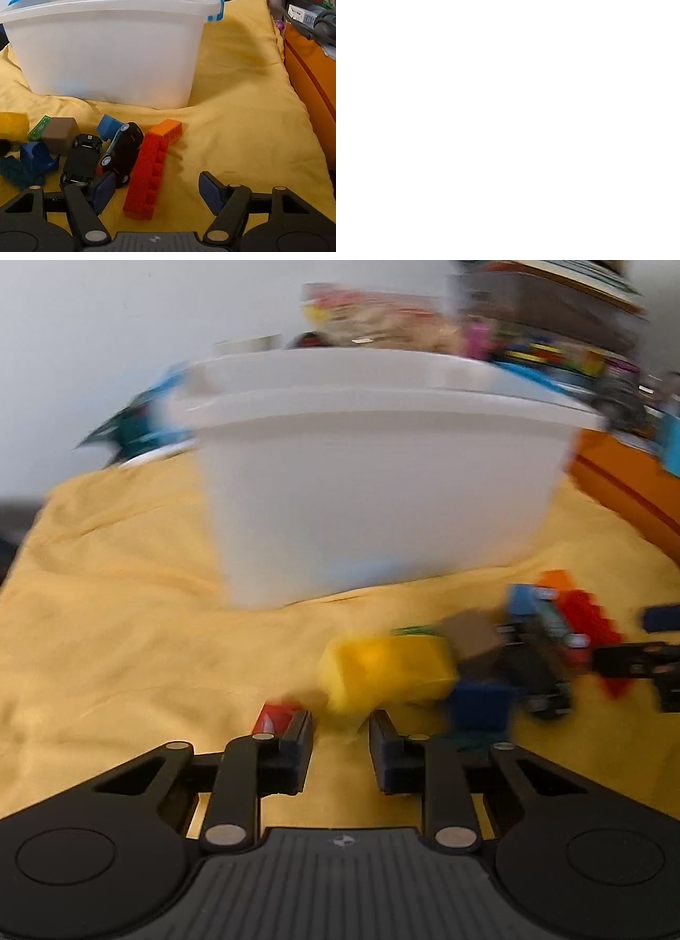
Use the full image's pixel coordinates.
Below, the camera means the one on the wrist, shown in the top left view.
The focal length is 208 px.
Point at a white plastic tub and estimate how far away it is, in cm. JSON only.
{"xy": [110, 50], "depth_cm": 20.1}
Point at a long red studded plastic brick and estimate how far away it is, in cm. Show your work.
Location: (148, 176)
Edge pixels: (132, 173), (160, 180)
Size in the image = sqrt((160 - 132)^2 + (180 - 173)^2) = 29 px
Real size: about 2.4 cm
Depth = focal length * real size / size in the image = 208 * 2.4 / 29 = 17.2 cm
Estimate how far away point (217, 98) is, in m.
0.27
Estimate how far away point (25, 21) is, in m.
0.18
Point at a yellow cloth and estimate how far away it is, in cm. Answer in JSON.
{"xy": [244, 120], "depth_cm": 23.1}
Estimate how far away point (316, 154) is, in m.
0.19
